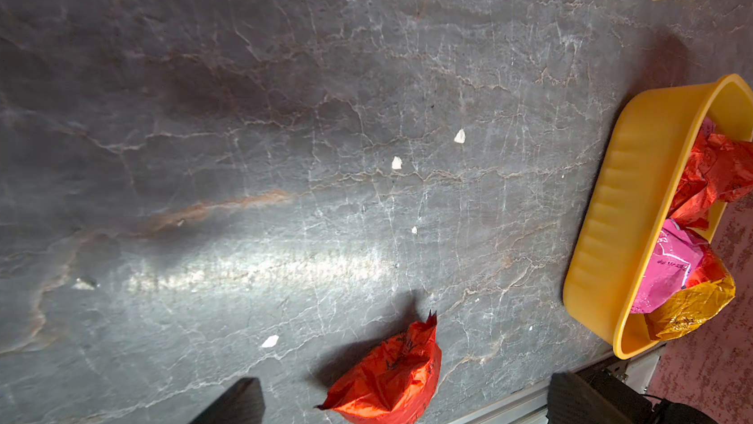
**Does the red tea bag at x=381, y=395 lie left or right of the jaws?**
left

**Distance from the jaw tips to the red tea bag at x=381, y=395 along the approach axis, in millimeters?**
52

